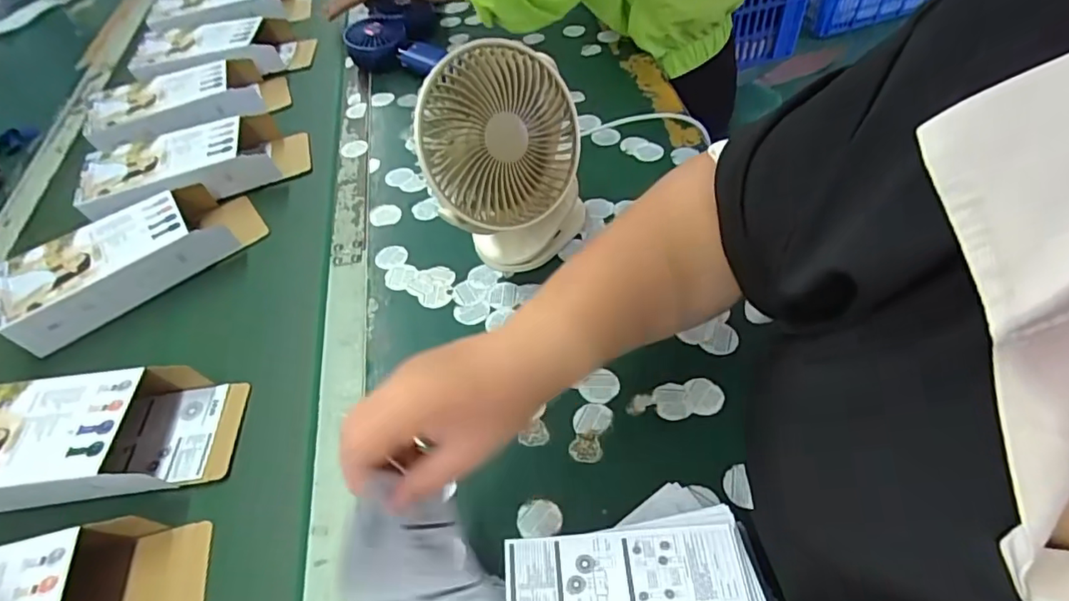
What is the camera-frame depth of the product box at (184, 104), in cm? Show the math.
Opposite edges: (84, 124), (286, 77)
Physical size across the line of sight ≈ 27.9 cm
Apparent size = √((286 - 84)² + (124 - 77)²) = 207 px
Focal length ≈ 550 px
Depth = focal length · physical size / apparent size = 550 · 27.9 / 207 = 74.1 cm
